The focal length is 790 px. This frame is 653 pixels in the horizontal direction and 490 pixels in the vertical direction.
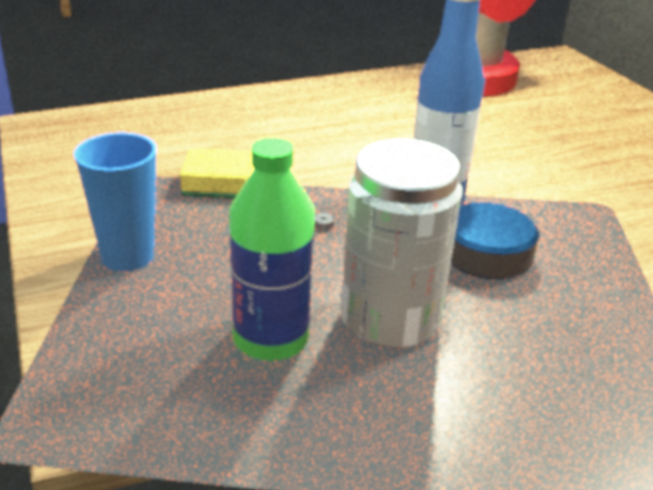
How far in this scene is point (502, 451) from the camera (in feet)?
1.824

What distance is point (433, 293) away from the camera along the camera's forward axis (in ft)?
2.013

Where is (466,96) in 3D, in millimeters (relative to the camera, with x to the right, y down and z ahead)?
(127, -136, 733)

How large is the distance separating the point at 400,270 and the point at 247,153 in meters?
0.314

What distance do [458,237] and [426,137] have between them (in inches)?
4.27

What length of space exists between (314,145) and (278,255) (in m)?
0.389

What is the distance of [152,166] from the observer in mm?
663

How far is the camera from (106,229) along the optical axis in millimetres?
677

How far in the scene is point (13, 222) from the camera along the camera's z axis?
0.765 m

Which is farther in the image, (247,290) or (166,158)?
(166,158)

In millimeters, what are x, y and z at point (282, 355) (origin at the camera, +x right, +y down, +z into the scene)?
(-35, 87, 618)

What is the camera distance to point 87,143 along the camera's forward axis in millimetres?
677

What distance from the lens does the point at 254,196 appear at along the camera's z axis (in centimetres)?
55.3

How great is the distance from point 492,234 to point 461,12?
0.197 m

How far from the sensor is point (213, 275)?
708 millimetres

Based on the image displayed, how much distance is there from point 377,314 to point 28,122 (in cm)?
57.0

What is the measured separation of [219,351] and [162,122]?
1.426ft

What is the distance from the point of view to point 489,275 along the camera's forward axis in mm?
716

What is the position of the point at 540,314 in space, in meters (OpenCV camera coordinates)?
(0.179, 0.059, 0.684)
